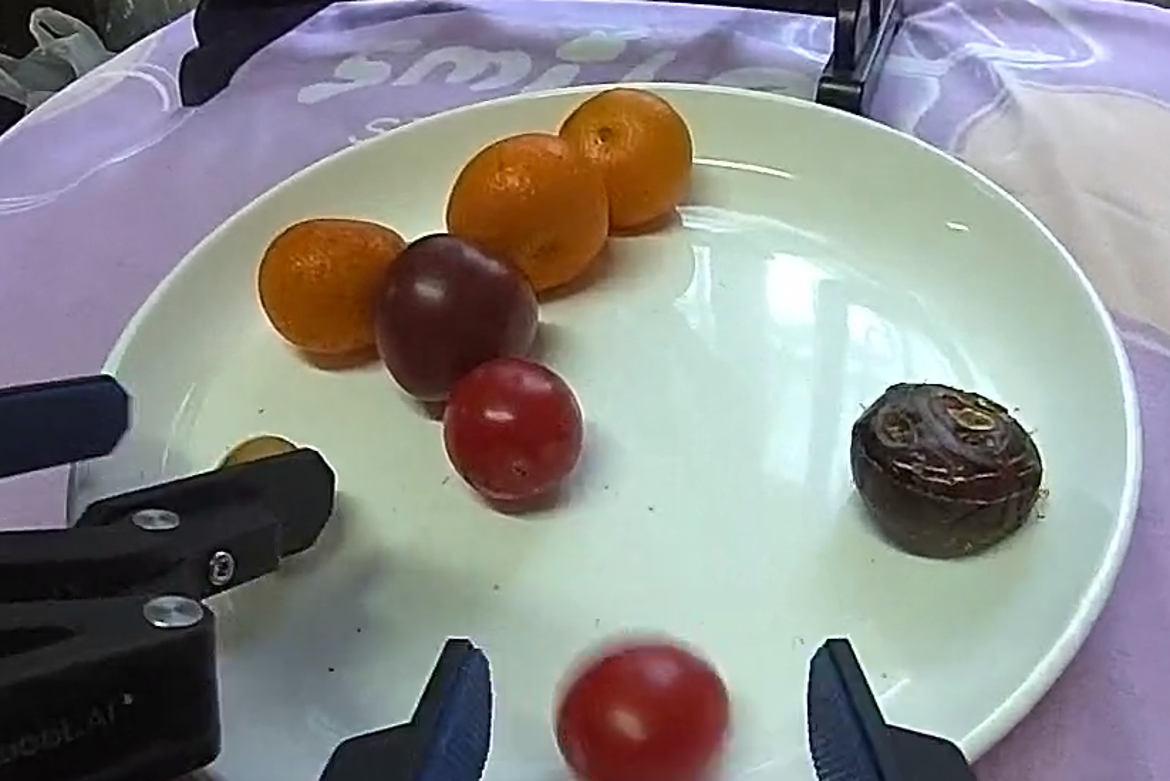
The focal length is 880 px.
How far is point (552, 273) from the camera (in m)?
0.238
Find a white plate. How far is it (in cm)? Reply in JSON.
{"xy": [933, 271], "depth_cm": 23.5}
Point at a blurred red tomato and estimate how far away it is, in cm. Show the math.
Position in the image: (644, 721)
Edges: (557, 703), (726, 743)
Size in the image = sqrt((726 - 557)^2 + (743 - 703)^2) = 174 px
Real size ≈ 2.9 cm
Depth = focal length * real size / size in the image = 880 * 2.9 / 174 = 14.7 cm
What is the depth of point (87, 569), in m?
0.092
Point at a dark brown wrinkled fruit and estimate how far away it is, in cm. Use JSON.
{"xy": [950, 470], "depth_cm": 16.8}
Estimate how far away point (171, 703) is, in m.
0.083
